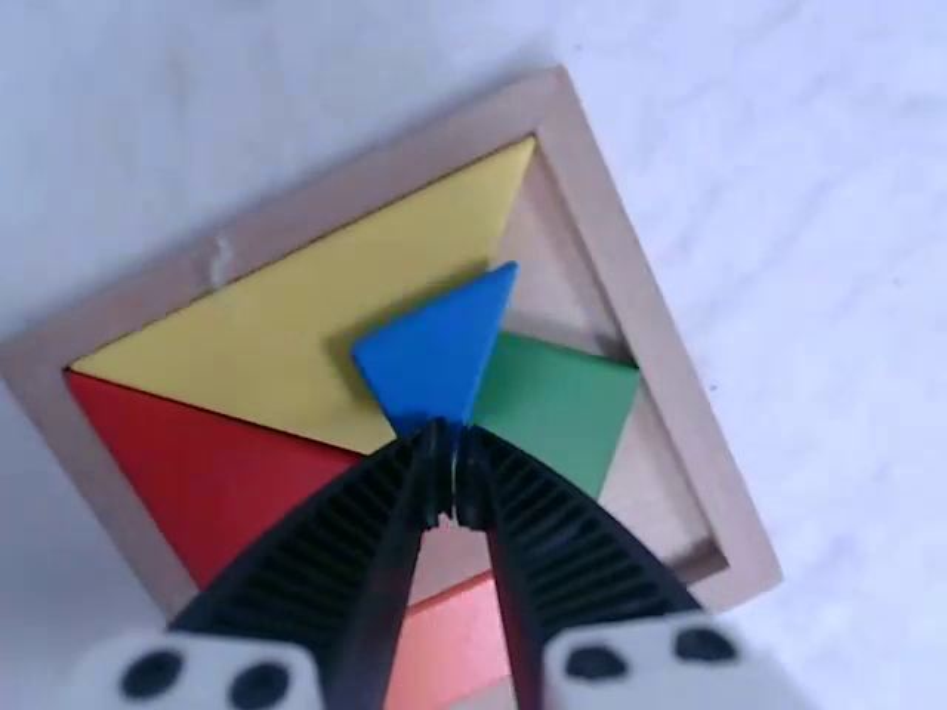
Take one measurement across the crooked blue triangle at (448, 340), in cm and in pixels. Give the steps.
Real size ≈ 2.0 cm
Edges: (430, 301), (476, 397)
Apparent size = √((476 - 430)² + (397 - 301)²) = 106 px
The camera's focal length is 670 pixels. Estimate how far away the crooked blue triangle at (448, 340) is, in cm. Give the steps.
Distance = focal length × real size / apparent size = 670 × 2.0 / 106 = 12.6 cm
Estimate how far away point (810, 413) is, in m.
0.150
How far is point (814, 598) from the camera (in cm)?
16.0
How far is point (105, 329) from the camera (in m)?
0.125
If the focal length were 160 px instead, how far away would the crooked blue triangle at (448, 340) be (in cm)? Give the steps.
Distance = focal length × real size / apparent size = 160 × 2.0 / 106 = 3.0 cm
